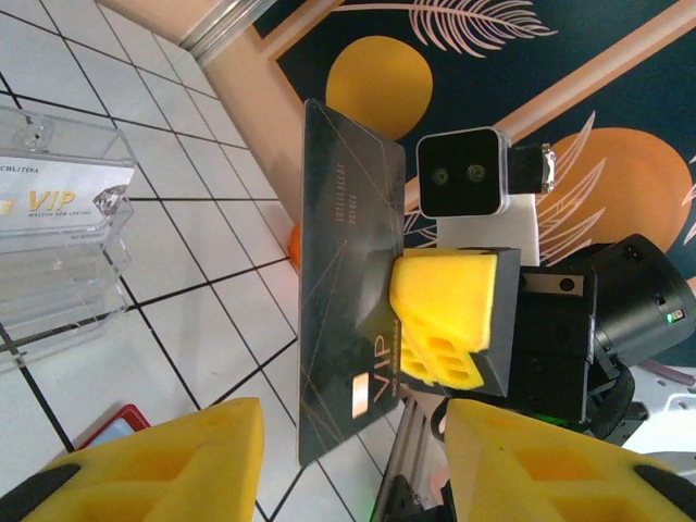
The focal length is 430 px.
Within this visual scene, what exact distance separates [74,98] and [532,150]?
1.368 feet

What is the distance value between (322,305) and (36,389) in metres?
0.229

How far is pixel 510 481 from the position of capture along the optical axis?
6.1cm

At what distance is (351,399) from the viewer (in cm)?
11.5

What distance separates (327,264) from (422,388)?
0.101 m

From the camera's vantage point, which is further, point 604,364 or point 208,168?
point 208,168

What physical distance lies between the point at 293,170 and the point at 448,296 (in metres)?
0.661

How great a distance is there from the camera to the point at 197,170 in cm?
53.5

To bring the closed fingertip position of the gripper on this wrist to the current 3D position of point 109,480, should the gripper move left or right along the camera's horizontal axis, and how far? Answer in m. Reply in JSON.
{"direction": "left", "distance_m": 0.035}

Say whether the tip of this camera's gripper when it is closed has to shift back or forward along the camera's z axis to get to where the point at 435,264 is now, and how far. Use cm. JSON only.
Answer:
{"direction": "forward", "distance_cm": 4.3}

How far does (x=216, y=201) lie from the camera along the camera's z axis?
1.753 ft

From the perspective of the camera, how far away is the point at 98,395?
273 mm

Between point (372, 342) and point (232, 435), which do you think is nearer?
point (232, 435)

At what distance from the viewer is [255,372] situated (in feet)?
1.379

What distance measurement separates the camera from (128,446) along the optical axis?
0.228 feet

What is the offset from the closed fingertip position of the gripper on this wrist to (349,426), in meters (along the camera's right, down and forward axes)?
(0.000, 0.009, 0.020)

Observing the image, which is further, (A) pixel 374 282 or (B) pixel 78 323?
(B) pixel 78 323

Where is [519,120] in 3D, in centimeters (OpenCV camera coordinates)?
(26.6, -22.0, 65.7)

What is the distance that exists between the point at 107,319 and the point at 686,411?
0.414 m

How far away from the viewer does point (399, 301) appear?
0.134 metres

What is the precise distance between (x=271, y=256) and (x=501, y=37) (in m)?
0.480

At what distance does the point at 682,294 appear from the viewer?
0.745 feet

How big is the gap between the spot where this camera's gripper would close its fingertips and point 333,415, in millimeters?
15

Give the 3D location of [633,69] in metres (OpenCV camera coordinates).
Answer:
(0.411, -0.278, 0.608)

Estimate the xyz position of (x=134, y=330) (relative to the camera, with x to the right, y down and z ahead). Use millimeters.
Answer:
(-161, 51, 324)

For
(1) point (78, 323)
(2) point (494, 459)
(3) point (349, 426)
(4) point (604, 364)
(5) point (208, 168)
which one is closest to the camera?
(2) point (494, 459)

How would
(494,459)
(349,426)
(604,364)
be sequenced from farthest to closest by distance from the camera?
(604,364) > (349,426) > (494,459)
